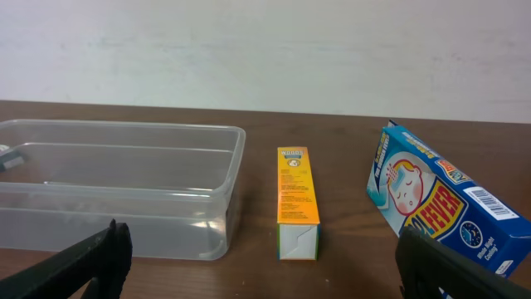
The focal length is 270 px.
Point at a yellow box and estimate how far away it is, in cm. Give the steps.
Position in the image: (297, 217)
Opposite edges: (278, 203), (316, 203)
Span in pixels = 316 − 278 = 38 px
Real span ≈ 3.9 cm
Depth = focal length × real span / span in pixels = 270 × 3.9 / 38 = 27.7 cm
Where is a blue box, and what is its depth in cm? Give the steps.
Position in the image: (426, 196)
Opposite edges: (374, 161), (514, 267)
Span in pixels = √((514 − 374)² + (267 − 161)²) = 176 px
Real span ≈ 17.0 cm
Depth = focal length × real span / span in pixels = 270 × 17.0 / 176 = 26.1 cm
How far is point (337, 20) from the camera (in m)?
0.50
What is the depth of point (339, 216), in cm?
33.9
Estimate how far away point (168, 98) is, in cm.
62.3
